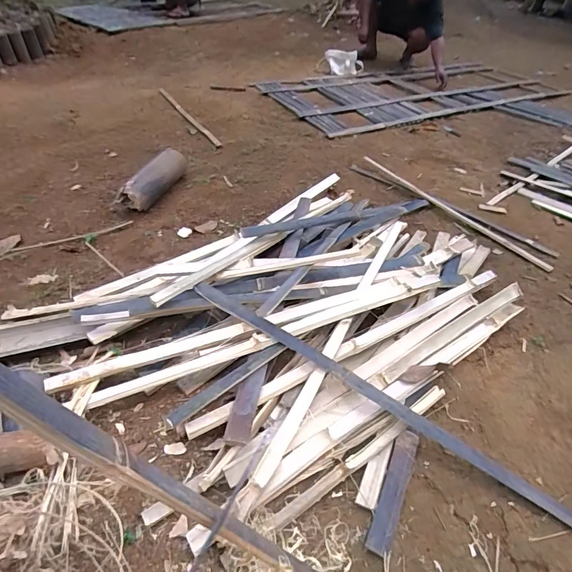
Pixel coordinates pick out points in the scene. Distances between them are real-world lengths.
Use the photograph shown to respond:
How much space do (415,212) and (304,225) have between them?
0.549 metres

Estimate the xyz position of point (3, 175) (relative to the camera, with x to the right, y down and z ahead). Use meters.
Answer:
(-1.084, -0.423, 1.488)

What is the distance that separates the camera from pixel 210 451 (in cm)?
74.6

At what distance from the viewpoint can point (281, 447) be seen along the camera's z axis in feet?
2.365

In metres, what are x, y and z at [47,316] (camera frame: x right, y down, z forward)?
(-0.560, 0.072, 0.911)

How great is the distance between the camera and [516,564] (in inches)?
25.30

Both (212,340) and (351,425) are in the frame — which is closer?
(351,425)

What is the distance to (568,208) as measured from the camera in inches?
62.40

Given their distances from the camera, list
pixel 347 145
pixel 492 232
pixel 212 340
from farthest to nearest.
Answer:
pixel 347 145 → pixel 492 232 → pixel 212 340

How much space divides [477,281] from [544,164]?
3.963ft

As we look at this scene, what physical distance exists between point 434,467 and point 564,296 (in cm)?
73.9

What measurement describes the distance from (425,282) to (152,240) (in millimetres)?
829

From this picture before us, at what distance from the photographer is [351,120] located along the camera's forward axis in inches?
85.40

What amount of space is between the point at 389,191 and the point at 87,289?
1184mm

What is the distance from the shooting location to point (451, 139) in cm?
209.1

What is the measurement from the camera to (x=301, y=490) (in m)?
0.701

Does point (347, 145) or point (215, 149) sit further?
point (347, 145)

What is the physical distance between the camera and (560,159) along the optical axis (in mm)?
1862

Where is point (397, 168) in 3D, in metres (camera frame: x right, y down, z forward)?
(0.525, -0.554, 1.833)

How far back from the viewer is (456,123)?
7.515 ft

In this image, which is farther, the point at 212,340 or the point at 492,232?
the point at 492,232

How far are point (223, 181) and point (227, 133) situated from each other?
0.559 m

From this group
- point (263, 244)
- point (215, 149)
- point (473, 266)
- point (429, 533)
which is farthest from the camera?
point (215, 149)
